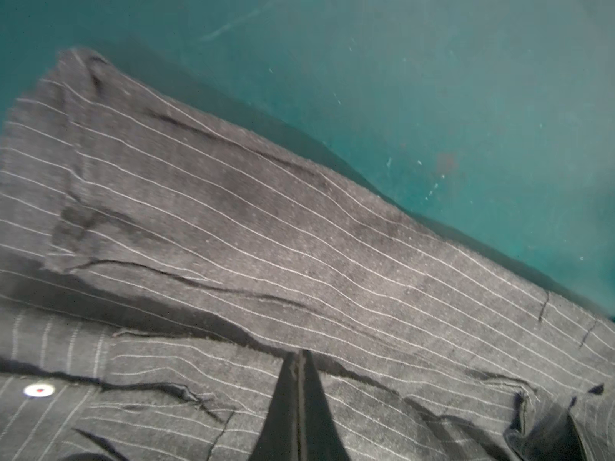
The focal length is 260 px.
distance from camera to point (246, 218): 6 inches
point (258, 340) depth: 7 inches
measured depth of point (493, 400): 9 inches
